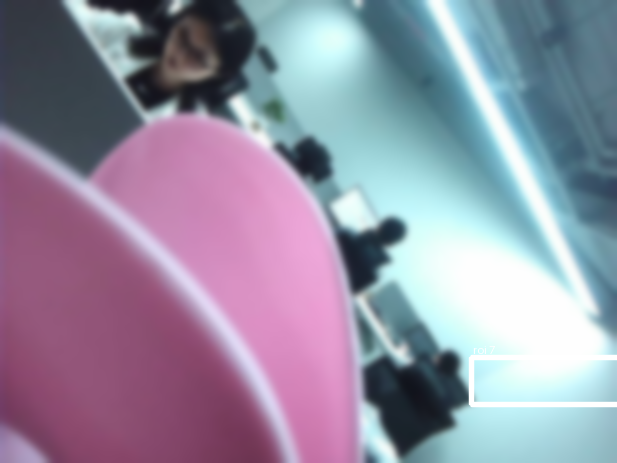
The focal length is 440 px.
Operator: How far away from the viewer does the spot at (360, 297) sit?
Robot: 4.17 m
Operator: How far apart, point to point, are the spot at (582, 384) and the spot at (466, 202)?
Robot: 2.04 m
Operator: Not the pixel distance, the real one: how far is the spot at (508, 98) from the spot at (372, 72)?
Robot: 1.26 m
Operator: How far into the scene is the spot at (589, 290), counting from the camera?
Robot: 4.35 m
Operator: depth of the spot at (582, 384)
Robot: 4.19 m
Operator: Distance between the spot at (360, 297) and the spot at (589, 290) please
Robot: 2.28 m
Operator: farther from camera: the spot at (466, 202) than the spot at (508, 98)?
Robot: yes
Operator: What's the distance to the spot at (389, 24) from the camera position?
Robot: 4.18 m
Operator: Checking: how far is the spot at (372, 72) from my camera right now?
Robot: 4.25 m
